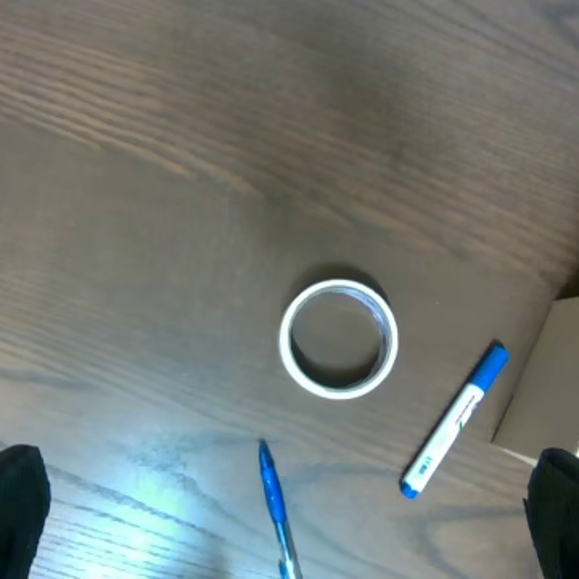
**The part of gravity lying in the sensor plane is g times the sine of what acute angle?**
9 deg

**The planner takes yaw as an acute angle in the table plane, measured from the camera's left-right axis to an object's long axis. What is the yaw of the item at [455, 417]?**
53 deg

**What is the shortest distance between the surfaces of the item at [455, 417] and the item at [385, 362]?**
6 cm

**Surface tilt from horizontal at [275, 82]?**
0 deg

